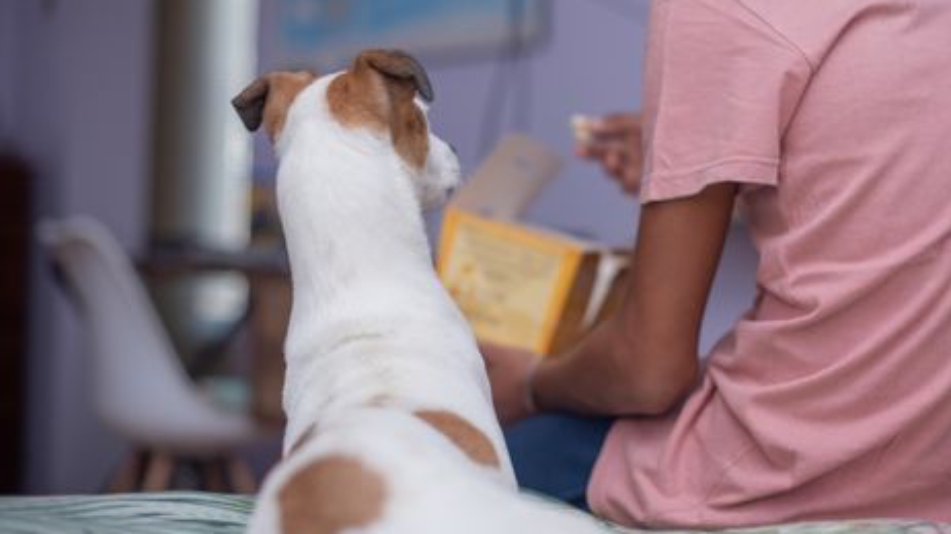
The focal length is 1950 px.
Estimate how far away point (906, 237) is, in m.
1.72
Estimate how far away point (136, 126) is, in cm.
492.4
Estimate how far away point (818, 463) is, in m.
1.72
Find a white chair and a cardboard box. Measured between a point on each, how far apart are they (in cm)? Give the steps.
White chair: at (142, 370), depth ≈ 363.7 cm
Cardboard box: at (522, 257), depth ≈ 216.7 cm
Offset across the image ≈ 75.9 cm
Depth offset = 363.7 - 216.7 = 147.0 cm
Straight-line distance = sqrt(offset across the image^2 + depth offset^2) = sqrt(75.9^2 + 147.0^2) = 165.4 cm
